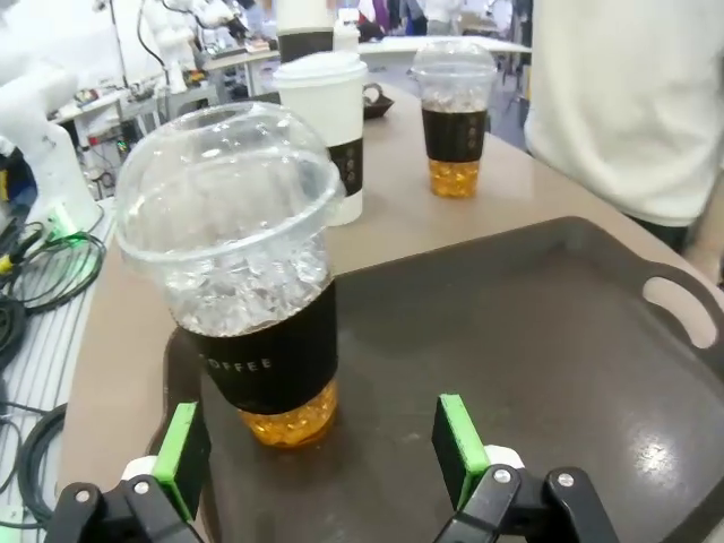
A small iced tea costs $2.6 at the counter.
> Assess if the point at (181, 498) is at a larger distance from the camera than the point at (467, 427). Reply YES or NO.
NO
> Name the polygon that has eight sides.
A polygon with eight sides is called an octagon.
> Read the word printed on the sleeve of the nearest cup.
COFFEE
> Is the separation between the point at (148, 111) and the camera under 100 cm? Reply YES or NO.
NO
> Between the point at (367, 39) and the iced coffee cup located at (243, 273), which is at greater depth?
the point at (367, 39)
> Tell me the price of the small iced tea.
The small iced tea costs $2.6.
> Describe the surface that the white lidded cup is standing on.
a beige tabletop
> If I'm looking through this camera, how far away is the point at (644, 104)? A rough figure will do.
41 cm
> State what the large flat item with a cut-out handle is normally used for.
carrying food and drinks
